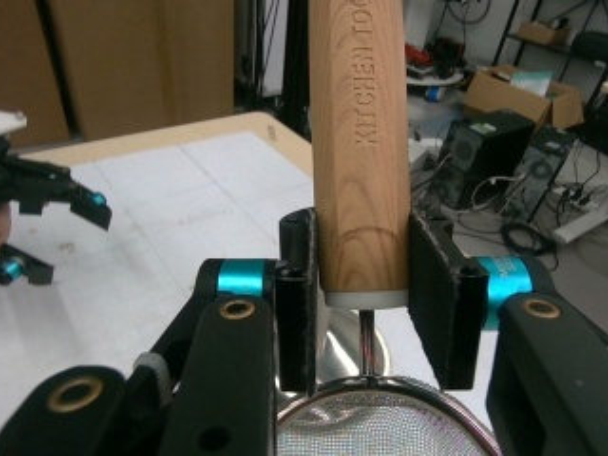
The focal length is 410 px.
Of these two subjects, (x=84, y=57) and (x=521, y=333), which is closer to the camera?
(x=521, y=333)

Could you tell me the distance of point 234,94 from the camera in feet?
7.62

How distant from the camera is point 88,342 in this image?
37.6 cm

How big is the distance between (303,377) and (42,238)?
498mm

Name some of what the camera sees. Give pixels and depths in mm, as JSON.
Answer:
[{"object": "small sieve", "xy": [360, 141], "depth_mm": 98}]

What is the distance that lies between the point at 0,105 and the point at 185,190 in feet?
5.23

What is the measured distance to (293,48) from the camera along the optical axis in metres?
1.39

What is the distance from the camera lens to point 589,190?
1.92 metres

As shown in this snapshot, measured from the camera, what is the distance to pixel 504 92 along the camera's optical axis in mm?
2335

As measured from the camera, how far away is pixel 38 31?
163.3 cm

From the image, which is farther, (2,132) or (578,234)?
(578,234)

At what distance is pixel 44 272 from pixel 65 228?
0.19 metres

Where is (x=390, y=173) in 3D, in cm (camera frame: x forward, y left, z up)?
(9.9, -2.1, 1.3)

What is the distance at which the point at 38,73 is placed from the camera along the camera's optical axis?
5.600 feet

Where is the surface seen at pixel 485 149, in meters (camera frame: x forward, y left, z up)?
(1.567, -0.702, 0.305)

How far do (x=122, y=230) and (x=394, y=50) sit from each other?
0.47 metres

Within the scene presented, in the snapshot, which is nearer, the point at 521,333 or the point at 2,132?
the point at 521,333

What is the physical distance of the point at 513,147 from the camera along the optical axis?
1.65 metres
